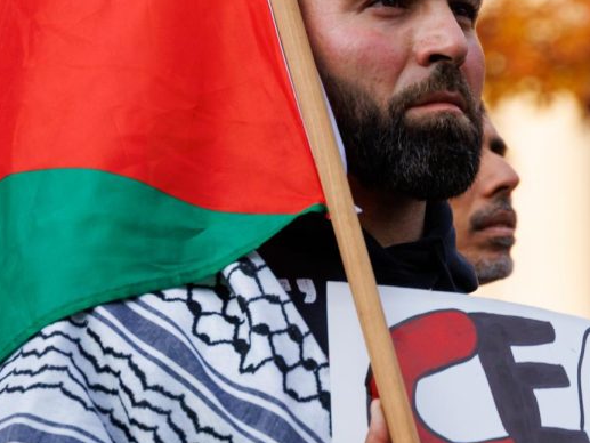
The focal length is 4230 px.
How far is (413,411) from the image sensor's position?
14.8 feet

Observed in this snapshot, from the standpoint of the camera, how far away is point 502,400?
15.1 ft

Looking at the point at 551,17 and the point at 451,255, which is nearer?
the point at 451,255

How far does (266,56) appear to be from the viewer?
489 cm

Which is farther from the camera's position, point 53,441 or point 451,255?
point 451,255

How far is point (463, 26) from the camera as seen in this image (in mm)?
5296

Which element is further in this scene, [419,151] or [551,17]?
[551,17]

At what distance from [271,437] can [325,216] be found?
43 cm

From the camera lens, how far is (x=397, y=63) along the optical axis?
5.04m

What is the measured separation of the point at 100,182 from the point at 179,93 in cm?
18

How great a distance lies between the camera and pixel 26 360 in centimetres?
453

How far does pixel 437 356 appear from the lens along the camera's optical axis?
4.63m

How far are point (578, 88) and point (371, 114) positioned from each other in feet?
42.0

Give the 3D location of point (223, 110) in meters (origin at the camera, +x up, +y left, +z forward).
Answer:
(0.13, 0.08, 4.87)

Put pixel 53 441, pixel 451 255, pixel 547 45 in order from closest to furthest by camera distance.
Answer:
pixel 53 441
pixel 451 255
pixel 547 45

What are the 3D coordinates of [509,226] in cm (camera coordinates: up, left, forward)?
(-1, -37, 733)

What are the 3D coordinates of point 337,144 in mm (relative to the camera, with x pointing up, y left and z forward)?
(86, -47, 4740)

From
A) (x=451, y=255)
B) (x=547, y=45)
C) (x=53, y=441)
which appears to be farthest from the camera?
(x=547, y=45)

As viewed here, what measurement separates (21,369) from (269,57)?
0.57 metres

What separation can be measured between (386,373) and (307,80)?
52cm

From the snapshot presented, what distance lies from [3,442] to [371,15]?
3.09 feet

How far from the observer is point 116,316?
4.60 metres

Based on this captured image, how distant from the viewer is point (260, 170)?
4762 mm
